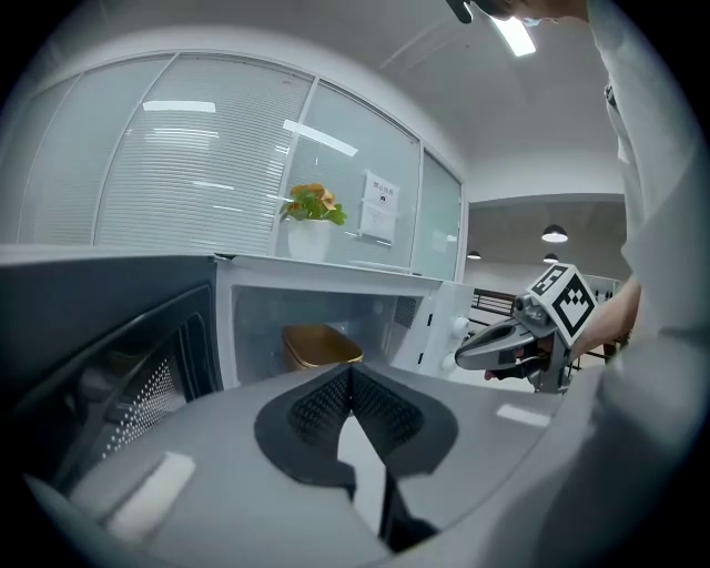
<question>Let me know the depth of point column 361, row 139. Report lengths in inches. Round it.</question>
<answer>roughly 40 in</answer>
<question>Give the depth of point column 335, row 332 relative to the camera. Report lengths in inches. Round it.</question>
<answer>roughly 14 in</answer>
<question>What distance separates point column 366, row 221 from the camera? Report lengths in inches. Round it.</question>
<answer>roughly 44 in</answer>
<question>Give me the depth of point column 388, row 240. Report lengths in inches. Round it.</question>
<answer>roughly 49 in</answer>
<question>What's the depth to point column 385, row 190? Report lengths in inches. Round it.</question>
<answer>roughly 46 in</answer>
